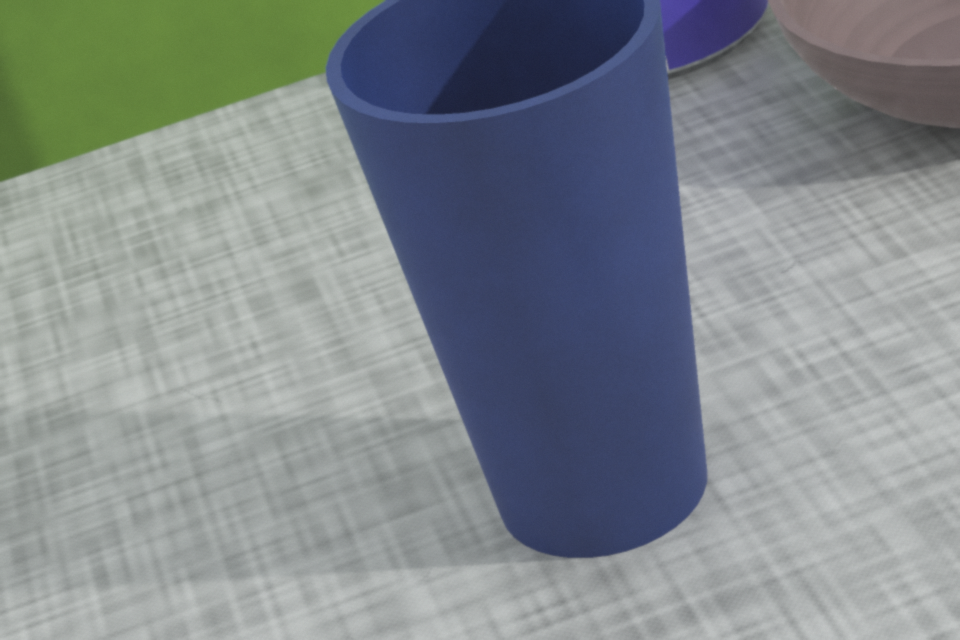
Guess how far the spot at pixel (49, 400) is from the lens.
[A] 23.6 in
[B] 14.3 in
A
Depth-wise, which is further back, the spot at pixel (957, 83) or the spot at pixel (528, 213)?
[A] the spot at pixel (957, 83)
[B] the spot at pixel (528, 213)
A
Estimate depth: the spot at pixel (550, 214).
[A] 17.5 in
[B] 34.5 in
A
